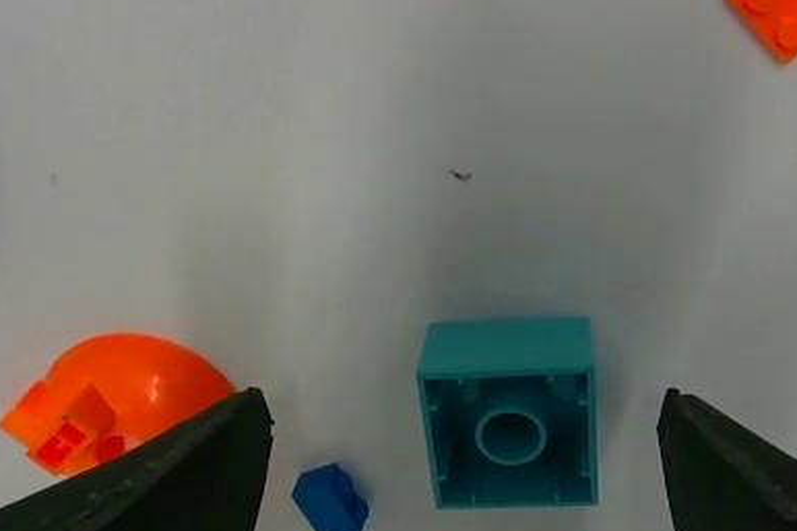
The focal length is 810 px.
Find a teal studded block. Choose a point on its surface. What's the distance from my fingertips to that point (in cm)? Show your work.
Where the fingertips would meet: pixel (462, 415), depth: about 14.9 cm
Teal studded block: pixel (506, 387), depth: about 14.8 cm
Ahead = object depth - fingertip depth = 14.8 - 14.9 = -0.1 cm
Right of the fingertips: about 0.8 cm
Down from the fingertips: about -0.5 cm
Total distance = sqrt(ahead^2 + right^2 + down^2) = sqrt((-0.1)^2 + 0.8^2 + (-0.5)^2) = 0.9 cm
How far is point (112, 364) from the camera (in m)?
0.167
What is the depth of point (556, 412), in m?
0.152
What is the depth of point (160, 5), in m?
0.137
